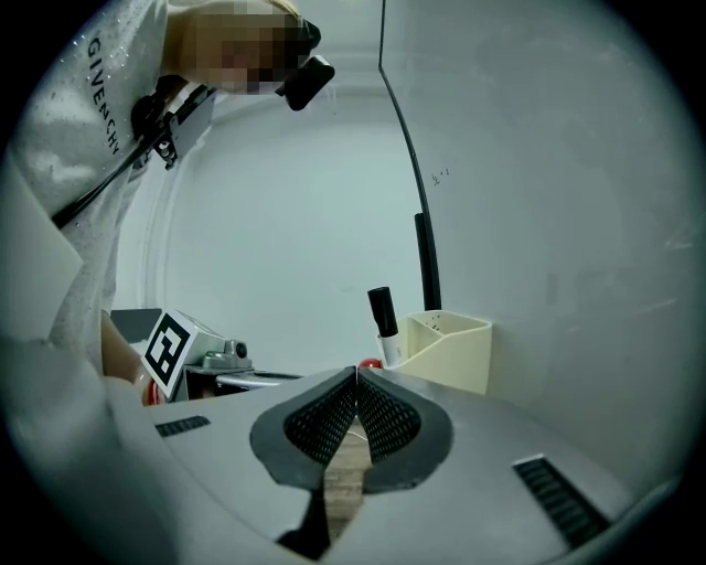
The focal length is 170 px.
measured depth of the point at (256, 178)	1.25 m
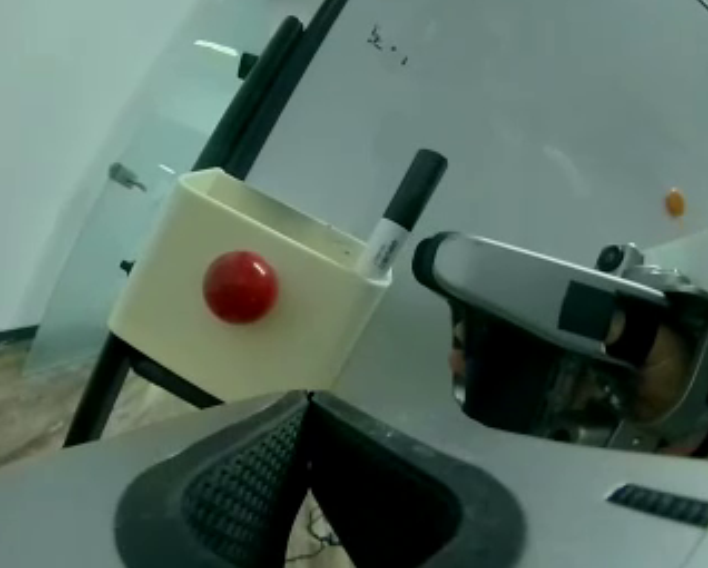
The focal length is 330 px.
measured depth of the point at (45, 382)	1.35 m
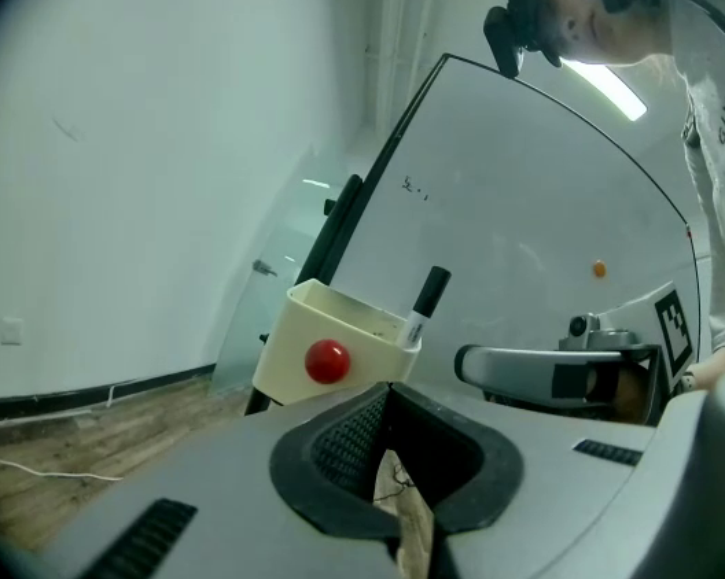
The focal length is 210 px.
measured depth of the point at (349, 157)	2.68 m
